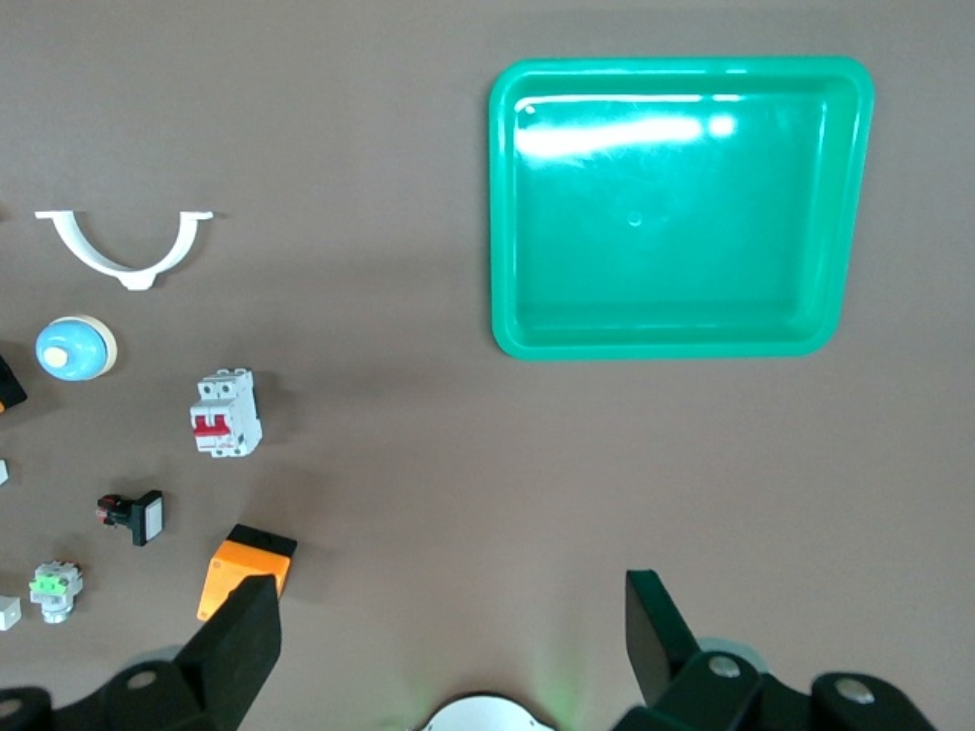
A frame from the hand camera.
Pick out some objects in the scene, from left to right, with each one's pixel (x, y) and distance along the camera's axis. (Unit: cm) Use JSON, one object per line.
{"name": "black plastic part", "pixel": [12, 393], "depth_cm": 58.1}
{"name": "white green terminal connector", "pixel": [55, 585], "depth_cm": 62.7}
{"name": "white curved plastic handle", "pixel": [64, 221], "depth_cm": 53.5}
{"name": "blue round button", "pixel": [78, 347], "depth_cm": 55.1}
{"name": "small white plastic block", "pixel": [224, 422], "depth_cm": 54.1}
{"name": "black plastic part", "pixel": [241, 533], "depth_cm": 63.7}
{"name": "orange and black block", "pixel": [247, 550], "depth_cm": 61.0}
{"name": "green plastic tray", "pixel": [675, 207], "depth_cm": 55.4}

